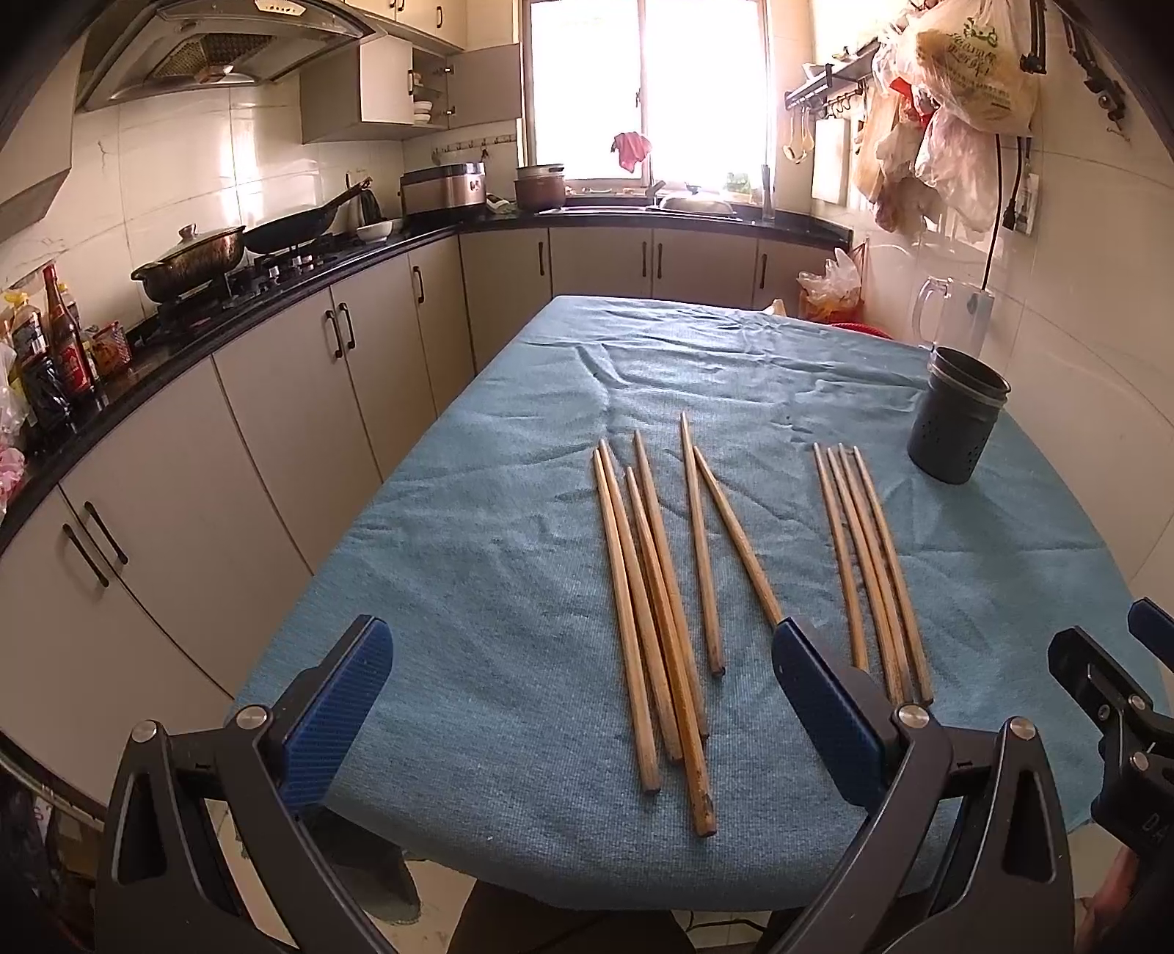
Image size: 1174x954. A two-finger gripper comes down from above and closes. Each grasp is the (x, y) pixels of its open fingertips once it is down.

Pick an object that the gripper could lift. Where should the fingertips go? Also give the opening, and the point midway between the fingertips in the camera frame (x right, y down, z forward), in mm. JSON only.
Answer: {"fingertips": [[672, 509], [744, 509]], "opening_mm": 49, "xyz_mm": [81, 13, 284]}

